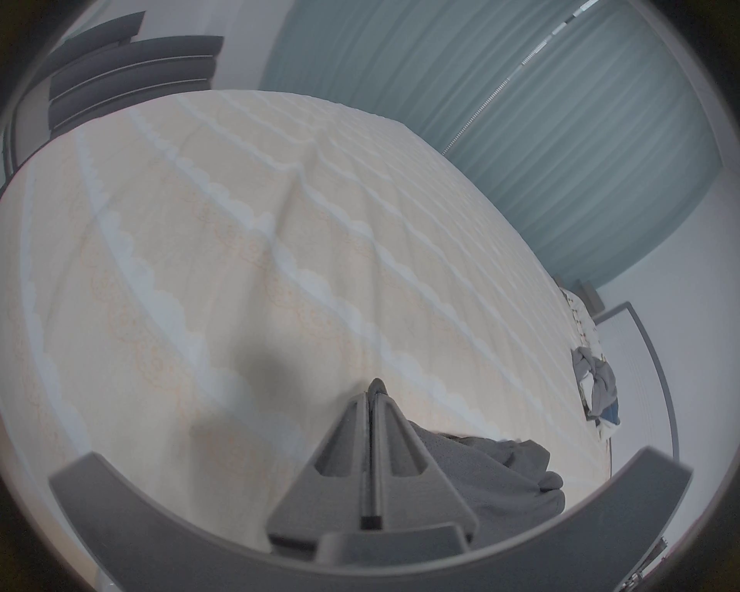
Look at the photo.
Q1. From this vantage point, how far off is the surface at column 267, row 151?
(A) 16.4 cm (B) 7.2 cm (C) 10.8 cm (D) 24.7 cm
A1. A

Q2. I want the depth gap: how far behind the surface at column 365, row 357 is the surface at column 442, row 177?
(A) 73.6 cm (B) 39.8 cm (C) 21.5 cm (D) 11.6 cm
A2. B

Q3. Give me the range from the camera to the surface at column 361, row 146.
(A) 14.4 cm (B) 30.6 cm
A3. B

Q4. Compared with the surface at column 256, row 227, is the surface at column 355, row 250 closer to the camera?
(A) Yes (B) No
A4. B

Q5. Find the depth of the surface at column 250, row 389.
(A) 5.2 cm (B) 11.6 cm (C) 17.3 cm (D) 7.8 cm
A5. D

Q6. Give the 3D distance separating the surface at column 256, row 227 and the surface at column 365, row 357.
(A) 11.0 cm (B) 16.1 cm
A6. A

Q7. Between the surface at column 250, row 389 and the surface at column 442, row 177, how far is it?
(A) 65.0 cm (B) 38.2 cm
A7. A

